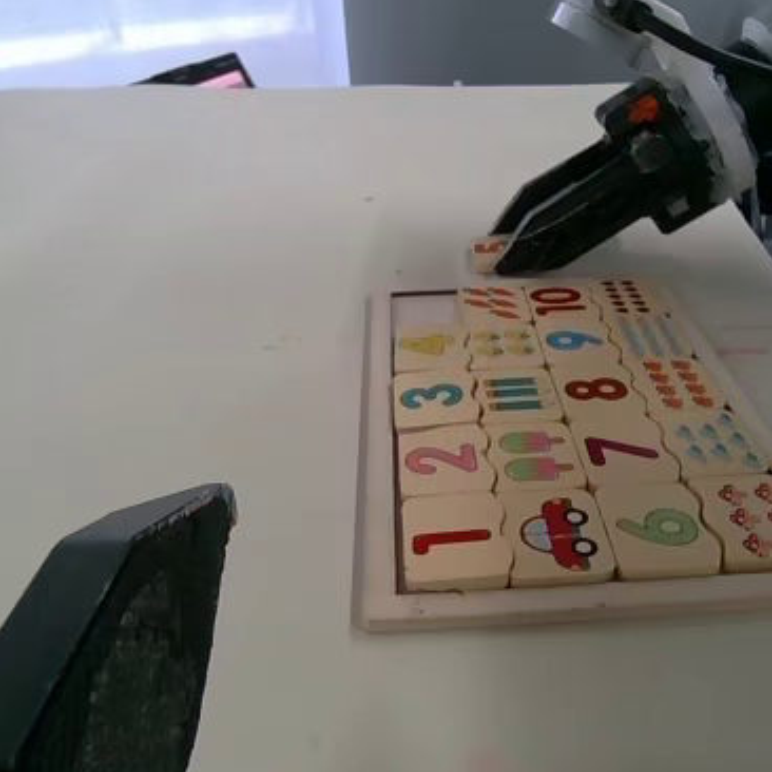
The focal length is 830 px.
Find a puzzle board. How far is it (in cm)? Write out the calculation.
Position in the image: (570, 465)
Endpoints: (361, 459), (770, 438)
Size in pixels = √((770 − 361)² + (459 − 438)²) = 410 px
Physical size ≈ 13.1 cm
Distance = focal length × physical size ÷ size in pixels = 830 × 13.1 ÷ 410 = 26.5 cm
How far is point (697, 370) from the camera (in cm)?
29.7
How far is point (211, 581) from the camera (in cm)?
9.5
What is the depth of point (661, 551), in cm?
21.7
